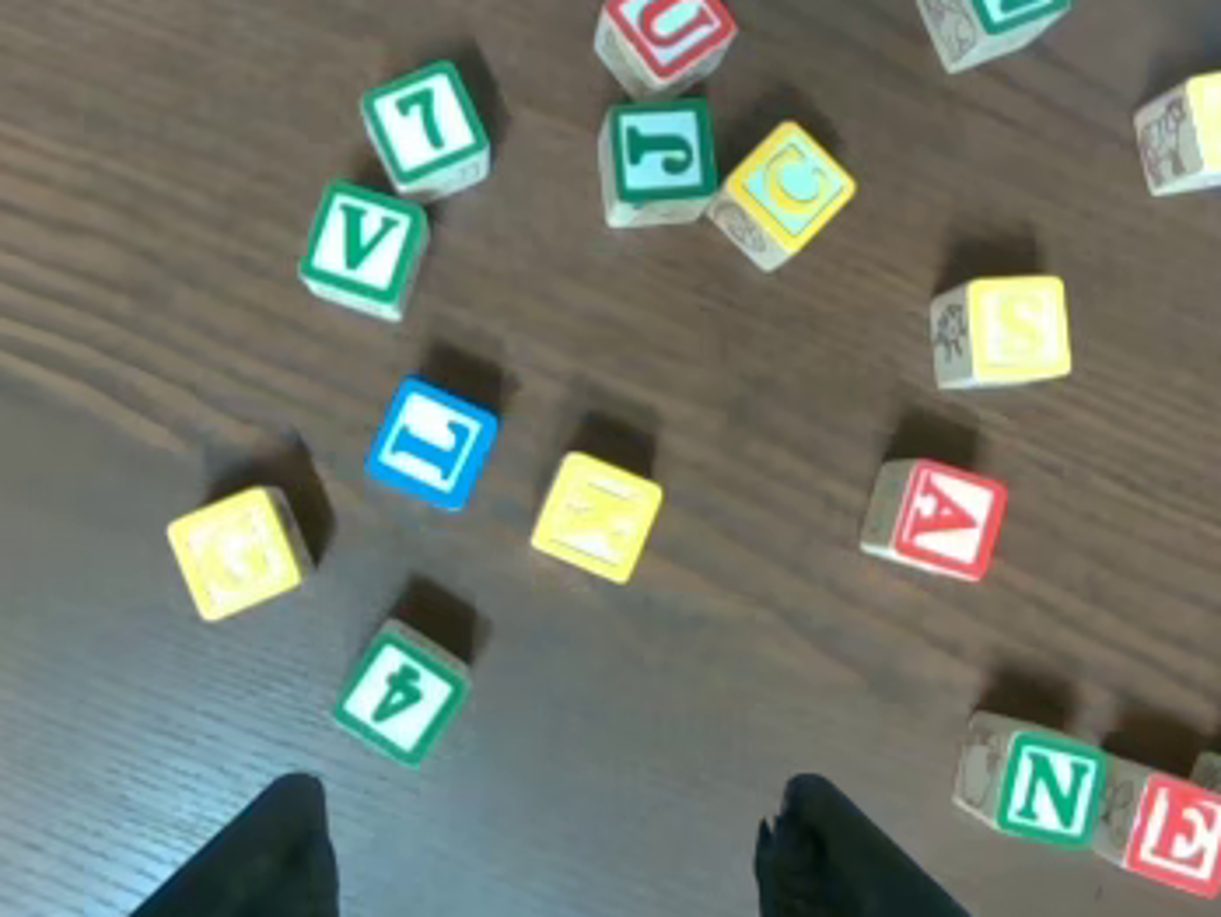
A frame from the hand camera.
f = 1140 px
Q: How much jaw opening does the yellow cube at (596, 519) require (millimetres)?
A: I'd say 29 mm.
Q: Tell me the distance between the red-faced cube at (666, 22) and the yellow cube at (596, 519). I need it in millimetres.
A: 149 mm or so.
